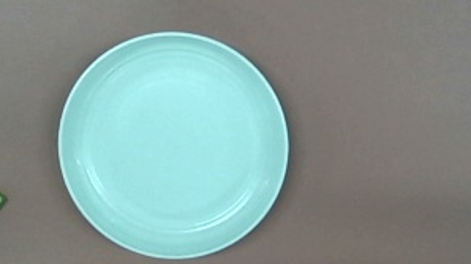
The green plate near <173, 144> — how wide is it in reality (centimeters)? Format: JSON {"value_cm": 20.0}
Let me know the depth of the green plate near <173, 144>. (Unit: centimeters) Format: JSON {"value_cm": 55.1}
